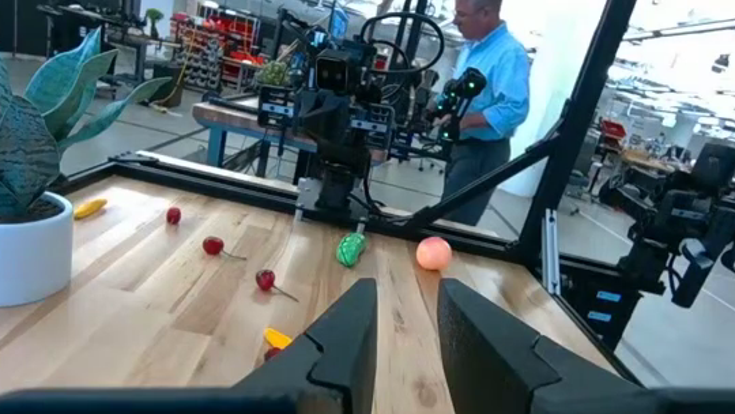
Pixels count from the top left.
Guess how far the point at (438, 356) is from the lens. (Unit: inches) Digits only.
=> 17.8
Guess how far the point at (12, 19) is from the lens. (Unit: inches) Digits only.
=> 148.7
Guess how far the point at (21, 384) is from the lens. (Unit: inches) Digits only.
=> 11.8
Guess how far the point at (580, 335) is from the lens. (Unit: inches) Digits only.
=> 22.7
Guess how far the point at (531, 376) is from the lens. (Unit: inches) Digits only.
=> 2.4
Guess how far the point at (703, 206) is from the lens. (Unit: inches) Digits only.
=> 28.4
